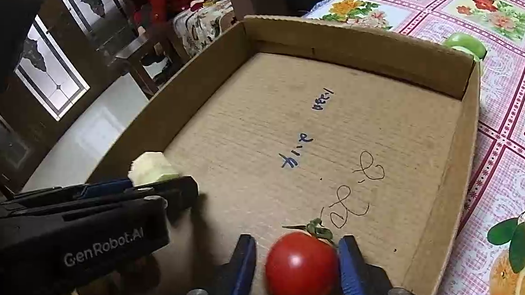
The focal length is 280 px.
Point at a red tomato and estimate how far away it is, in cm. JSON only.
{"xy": [301, 269], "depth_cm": 10.5}
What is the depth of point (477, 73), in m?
0.140
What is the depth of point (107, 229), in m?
0.073
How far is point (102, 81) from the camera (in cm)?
232.0
